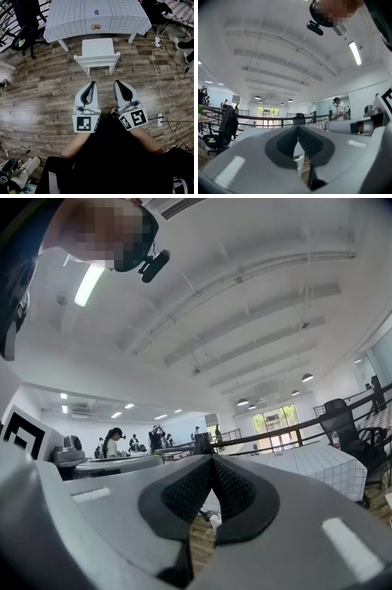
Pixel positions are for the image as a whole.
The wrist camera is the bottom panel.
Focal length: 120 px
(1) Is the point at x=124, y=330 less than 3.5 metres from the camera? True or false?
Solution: True.
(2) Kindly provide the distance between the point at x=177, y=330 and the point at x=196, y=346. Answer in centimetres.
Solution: About 72.9 centimetres.
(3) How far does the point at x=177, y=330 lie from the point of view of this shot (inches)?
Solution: About 101.1 inches.
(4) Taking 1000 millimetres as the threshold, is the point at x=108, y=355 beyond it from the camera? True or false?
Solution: True.
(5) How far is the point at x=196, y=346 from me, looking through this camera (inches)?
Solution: About 122.0 inches.
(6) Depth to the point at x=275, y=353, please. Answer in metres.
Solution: About 3.754 metres.
